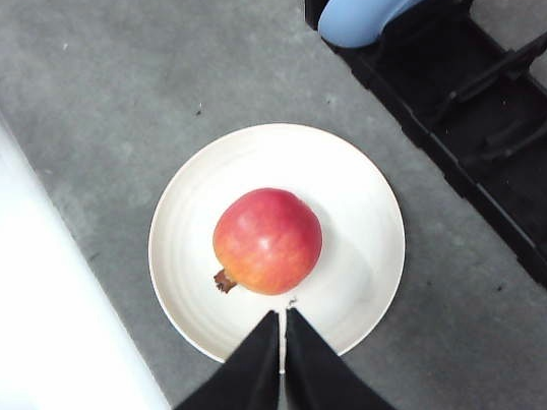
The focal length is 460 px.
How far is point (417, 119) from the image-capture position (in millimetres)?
391

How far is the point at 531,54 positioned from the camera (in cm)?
36.4

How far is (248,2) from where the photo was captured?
1.578ft

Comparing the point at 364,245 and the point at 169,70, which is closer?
the point at 364,245

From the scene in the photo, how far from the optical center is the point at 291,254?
1.034ft

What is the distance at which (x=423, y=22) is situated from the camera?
1.338 ft

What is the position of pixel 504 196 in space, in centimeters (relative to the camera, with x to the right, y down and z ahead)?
(19.0, -0.7, 37.7)

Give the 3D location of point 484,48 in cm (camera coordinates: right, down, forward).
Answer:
(19.2, -14.2, 42.1)

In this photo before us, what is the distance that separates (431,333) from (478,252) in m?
0.076

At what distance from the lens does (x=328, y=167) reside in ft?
1.298

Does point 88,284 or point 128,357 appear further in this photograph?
point 88,284

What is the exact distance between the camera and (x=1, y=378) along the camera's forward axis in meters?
0.363

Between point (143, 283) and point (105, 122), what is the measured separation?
0.164 meters

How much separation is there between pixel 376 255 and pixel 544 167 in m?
0.161

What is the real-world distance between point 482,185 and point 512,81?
0.359 ft

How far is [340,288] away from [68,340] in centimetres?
22.1

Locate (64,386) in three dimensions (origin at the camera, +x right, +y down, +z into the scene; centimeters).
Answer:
(-16.1, 14.0, 35.7)

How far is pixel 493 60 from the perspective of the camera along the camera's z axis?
41.7 centimetres

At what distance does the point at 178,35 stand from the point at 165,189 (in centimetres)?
18.3

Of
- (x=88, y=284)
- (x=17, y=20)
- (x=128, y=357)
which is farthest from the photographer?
(x=17, y=20)

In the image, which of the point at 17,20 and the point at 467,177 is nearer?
the point at 467,177

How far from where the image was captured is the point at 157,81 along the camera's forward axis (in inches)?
17.91

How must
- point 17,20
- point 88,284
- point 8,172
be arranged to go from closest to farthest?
1. point 88,284
2. point 8,172
3. point 17,20
